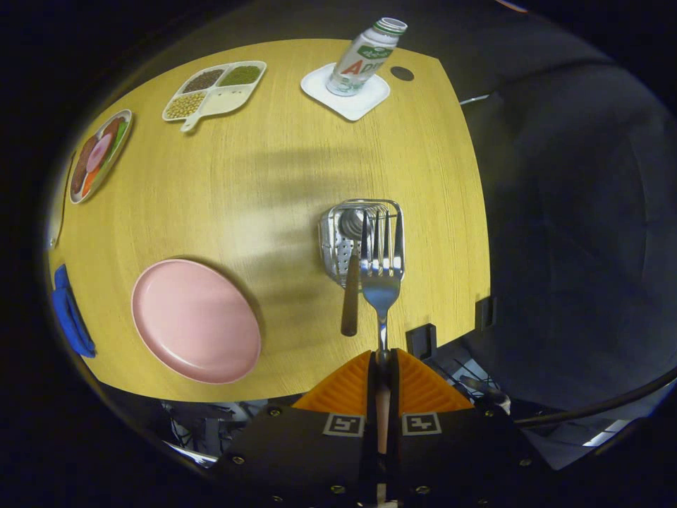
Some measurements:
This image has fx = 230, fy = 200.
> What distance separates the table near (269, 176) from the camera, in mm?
301 millimetres
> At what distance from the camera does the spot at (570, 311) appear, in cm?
50.5 centimetres
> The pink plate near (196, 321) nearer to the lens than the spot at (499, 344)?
Yes
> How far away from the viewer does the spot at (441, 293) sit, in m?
0.397 metres
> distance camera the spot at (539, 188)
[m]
0.489 metres
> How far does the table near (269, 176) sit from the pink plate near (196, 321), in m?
0.252 metres
